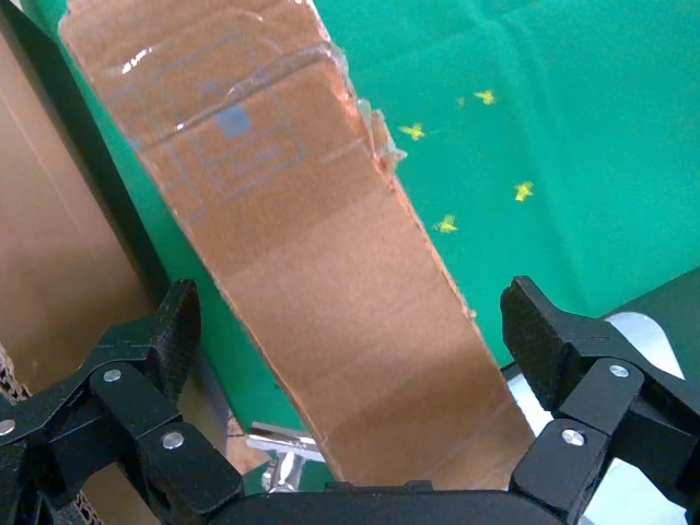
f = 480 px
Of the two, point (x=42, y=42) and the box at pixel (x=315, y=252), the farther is point (x=42, y=42).
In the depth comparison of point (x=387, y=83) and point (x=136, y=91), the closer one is point (x=136, y=91).
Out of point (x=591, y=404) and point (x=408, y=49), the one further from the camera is point (x=408, y=49).
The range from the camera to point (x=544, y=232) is 0.377 meters.
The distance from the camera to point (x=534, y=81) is 0.366 meters.
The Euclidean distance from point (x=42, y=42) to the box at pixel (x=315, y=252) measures 0.280 meters.
